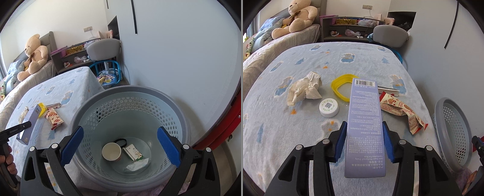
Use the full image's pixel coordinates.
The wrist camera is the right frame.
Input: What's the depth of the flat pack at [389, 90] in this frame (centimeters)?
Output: Approx. 21.9 centimeters.
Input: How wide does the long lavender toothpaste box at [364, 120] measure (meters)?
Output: Approx. 0.041 meters.
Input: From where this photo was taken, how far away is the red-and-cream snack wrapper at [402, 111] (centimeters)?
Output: Approx. 16.8 centimeters.
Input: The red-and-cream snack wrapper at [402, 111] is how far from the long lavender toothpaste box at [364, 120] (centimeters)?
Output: Approx. 9.4 centimeters.
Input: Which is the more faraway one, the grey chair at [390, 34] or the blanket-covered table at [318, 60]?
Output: The grey chair.
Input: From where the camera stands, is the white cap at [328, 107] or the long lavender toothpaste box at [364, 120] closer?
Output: The long lavender toothpaste box.
